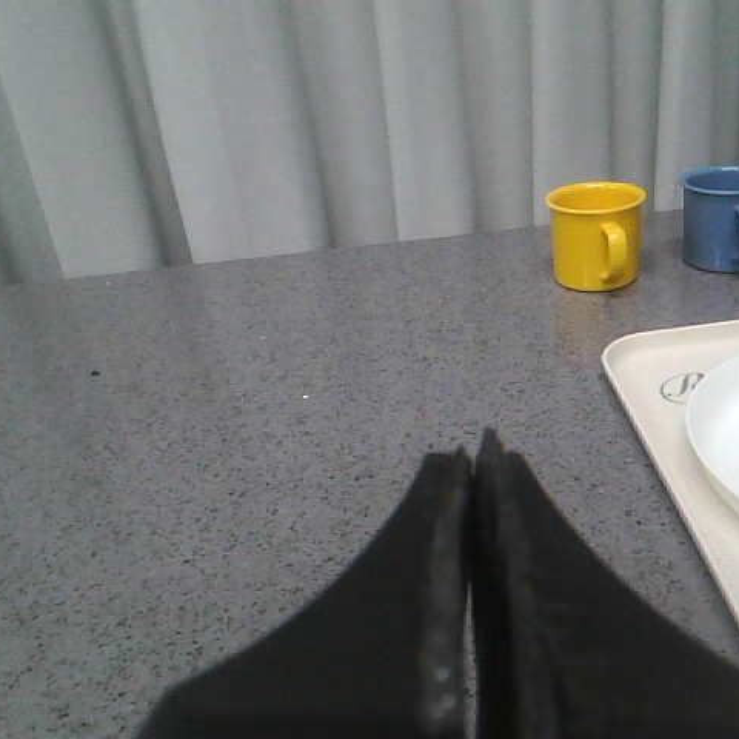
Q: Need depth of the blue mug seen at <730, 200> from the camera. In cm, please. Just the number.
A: 56.4
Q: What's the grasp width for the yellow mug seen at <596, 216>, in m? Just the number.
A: 0.066
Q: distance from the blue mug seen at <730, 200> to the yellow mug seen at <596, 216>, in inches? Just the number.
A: 4.1
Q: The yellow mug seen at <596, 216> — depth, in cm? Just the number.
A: 54.9
